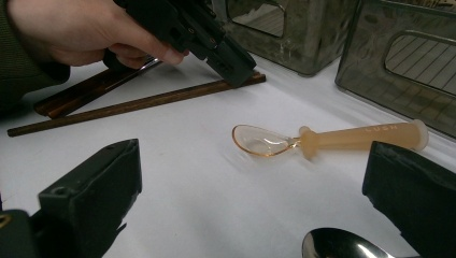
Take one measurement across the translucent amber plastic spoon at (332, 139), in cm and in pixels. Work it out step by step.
Real size ≈ 12.9 cm
Edges: (235, 142), (427, 138)
Apparent size = sqrt((427 - 235)^2 + (142 - 138)^2) = 192 px
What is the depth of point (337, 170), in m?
0.156
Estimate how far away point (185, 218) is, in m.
0.145
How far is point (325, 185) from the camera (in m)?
0.149
